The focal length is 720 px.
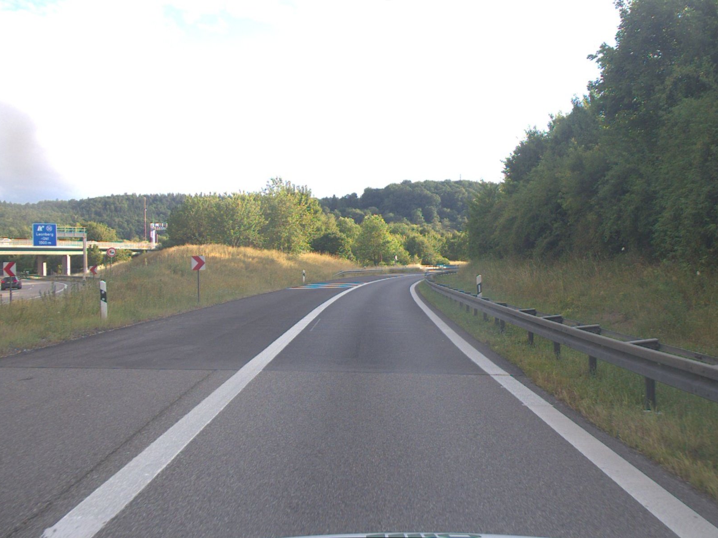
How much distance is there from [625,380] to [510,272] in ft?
86.7

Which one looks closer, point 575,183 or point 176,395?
point 176,395

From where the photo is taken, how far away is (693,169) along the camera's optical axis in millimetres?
16902

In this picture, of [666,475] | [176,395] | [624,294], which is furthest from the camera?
[624,294]

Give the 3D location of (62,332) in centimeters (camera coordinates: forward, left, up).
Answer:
(1454, 586, -120)

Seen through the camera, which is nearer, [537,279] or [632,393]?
[632,393]

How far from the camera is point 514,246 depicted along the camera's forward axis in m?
39.1

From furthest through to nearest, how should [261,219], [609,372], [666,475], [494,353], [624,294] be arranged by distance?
[261,219]
[624,294]
[494,353]
[609,372]
[666,475]

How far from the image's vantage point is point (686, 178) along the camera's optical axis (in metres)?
17.3

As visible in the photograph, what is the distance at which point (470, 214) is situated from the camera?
59.8 metres

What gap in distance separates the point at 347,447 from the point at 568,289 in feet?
61.5

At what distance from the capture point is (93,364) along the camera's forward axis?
10961 mm

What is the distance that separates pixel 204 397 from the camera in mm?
8337

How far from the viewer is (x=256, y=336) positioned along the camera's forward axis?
15459 mm

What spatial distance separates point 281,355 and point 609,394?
5.66 meters

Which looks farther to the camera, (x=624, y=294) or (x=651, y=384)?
(x=624, y=294)

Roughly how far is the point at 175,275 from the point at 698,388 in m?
33.4

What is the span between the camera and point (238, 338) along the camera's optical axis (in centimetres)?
1476

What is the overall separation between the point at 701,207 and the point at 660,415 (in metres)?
10.8

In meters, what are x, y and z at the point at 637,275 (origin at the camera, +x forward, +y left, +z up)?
(19.56, -7.60, -0.18)

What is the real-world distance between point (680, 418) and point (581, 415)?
3.14 ft

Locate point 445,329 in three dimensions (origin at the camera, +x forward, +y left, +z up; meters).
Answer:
(17.65, -2.12, -1.41)

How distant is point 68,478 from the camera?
5.32 metres
